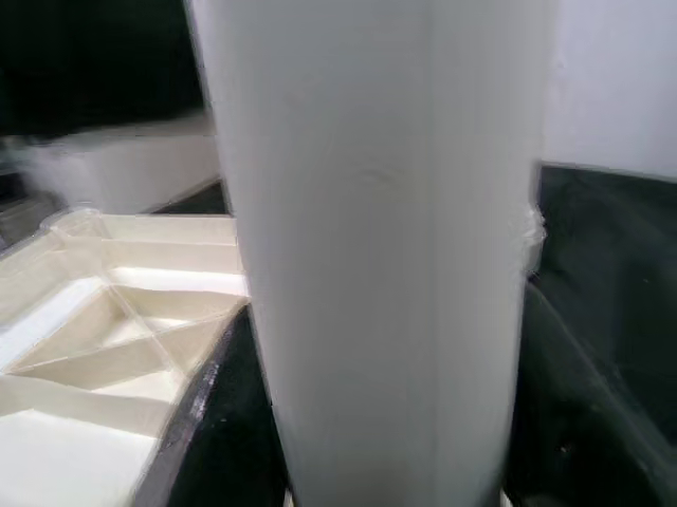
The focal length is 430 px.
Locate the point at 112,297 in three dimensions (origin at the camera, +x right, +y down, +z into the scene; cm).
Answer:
(-17.8, 3.8, 33.1)

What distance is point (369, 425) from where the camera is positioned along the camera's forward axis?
5.5 centimetres

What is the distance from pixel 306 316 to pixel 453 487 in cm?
3.1

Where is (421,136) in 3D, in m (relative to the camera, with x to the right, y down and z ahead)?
(0.011, -0.015, 0.055)

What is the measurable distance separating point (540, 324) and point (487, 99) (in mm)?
33

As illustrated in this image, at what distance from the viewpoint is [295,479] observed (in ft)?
0.203

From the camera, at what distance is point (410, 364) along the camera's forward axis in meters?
0.053

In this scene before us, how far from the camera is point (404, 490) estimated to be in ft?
0.186

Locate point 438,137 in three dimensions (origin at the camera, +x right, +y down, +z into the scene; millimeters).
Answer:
(13, -15, 56)

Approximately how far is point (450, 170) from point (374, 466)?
0.134 ft

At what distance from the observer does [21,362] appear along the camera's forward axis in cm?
26.0

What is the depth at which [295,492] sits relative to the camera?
6.3cm

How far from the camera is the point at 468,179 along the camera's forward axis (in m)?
0.058

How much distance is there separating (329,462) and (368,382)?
0.54 inches

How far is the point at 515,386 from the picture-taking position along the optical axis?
61mm

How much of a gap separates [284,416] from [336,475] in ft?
0.035

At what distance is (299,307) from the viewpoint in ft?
0.179
